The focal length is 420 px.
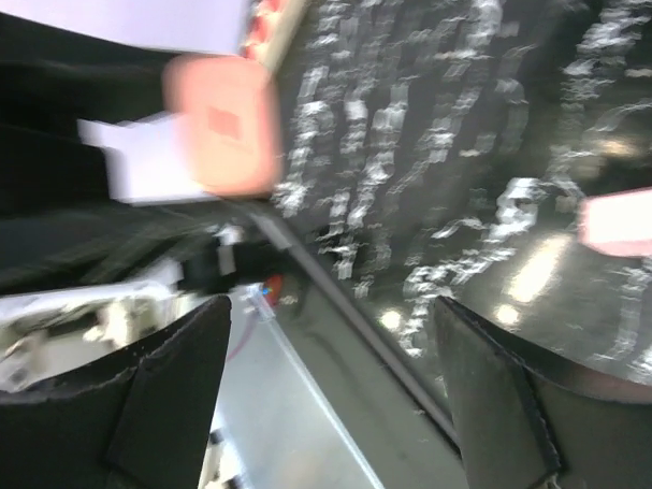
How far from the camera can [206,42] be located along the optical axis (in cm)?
70.8

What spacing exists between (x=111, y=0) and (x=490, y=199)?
0.61 meters

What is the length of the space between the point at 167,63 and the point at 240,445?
31.28 inches

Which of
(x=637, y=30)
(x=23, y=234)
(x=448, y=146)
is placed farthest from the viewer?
(x=448, y=146)

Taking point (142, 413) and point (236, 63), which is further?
point (236, 63)

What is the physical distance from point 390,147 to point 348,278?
16.1 cm

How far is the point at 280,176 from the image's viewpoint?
604 millimetres

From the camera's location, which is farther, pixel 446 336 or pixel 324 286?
pixel 324 286

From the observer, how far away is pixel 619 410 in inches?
1.97

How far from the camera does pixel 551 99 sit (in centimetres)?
29.4

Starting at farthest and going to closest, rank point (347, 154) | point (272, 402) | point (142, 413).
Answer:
1. point (272, 402)
2. point (347, 154)
3. point (142, 413)

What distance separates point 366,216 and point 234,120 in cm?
33.8

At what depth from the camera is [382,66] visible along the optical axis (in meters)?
0.43

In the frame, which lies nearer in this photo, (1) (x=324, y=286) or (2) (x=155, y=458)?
(2) (x=155, y=458)

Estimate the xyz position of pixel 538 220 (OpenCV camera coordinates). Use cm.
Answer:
(15.8, -1.8, 30.8)

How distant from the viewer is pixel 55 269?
0.14 m

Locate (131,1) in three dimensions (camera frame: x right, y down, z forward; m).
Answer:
(-0.287, -0.359, 0.624)

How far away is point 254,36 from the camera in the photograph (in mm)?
584

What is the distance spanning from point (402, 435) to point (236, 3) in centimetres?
68.9

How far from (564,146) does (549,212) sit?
0.154 feet

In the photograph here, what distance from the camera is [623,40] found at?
0.26 m

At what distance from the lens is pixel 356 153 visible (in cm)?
47.1

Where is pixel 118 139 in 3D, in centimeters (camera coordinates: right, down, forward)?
(-35.8, -18.2, 73.2)
